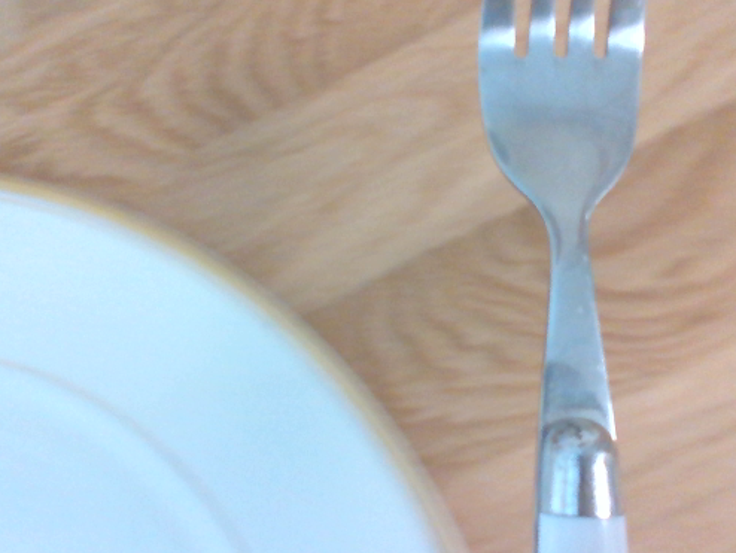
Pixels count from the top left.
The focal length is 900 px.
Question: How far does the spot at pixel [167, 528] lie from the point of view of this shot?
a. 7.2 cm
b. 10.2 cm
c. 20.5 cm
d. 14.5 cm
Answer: c

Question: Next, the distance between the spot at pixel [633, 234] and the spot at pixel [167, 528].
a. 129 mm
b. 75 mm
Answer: a

